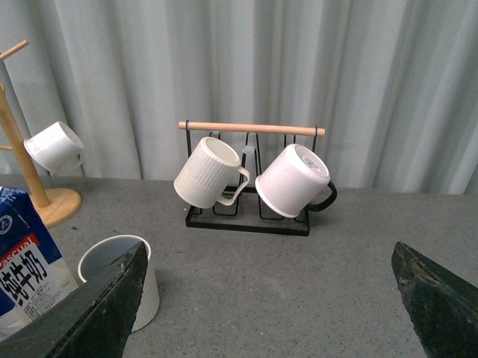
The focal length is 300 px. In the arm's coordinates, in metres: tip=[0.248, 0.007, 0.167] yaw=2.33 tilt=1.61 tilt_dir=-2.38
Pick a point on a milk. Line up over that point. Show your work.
Milk: at (26, 264)
Where the gripper would land: below the picture
Gap right in the picture ≈ -0.216 m
Gap up in the picture ≈ 0.133 m
Picture right, in the arm's axes = (cos(yaw), sin(yaw)) = (cos(2.33), sin(2.33)) = (-0.688, 0.725)
Picture up, in the arm's axes = (-sin(yaw), cos(yaw)) = (-0.725, -0.688)
Move = gap right × picture right + gap up × picture up = -0.216 × (-0.688, 0.725) + 0.133 × (-0.725, -0.688) = (0.052, -0.248) m
Goal = tip + move = (0.248, 0.007) + (0.052, -0.248) = (0.300, -0.241) m
Length of the move = √(0.052² + (-0.248)²) = 0.253 m
Already lined up (within 0.02 m)? 0.253 ≥ 0.02, so no
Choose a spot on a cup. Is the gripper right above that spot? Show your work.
Cup: at (147, 300)
Where the gripper would land: below the picture
Gap right in the picture ≈ -0.128 m
Gap up in the picture ≈ 0.176 m
Picture right, in the arm's axes = (cos(yaw), sin(yaw)) = (cos(2.33), sin(2.33)) = (-0.688, 0.725)
Picture up, in the arm's axes = (-sin(yaw), cos(yaw)) = (-0.725, -0.688)
Move = gap right × picture right + gap up × picture up = -0.128 × (-0.688, 0.725) + 0.176 × (-0.725, -0.688) = (-0.040, -0.214) m
Goal = tip + move = (0.248, 0.007) + (-0.040, -0.214) = (0.208, -0.207) m
Length of the move = √((-0.040)² + (-0.214)²) = 0.218 m
Lined up (within 0.02 m)? 0.218 ≥ 0.02, so no
